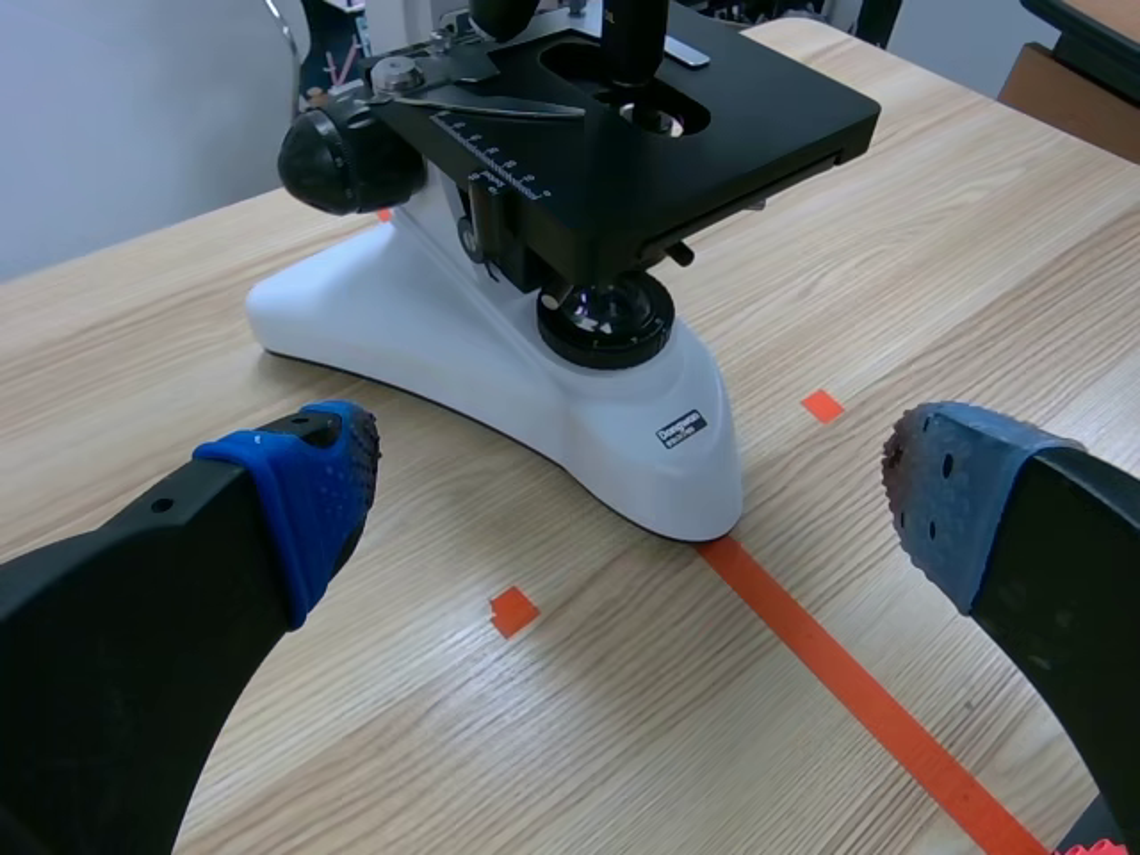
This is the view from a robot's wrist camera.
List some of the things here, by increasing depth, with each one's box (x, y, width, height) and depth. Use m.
- white and black microscope: [248, 0, 632, 542], 0.223 m
- orange tape strip: [698, 538, 349, 317], 0.293 m
- orange tape square: [490, 586, 50, 53], 0.327 m
- orange tape square: [802, 390, 42, 34], 0.411 m

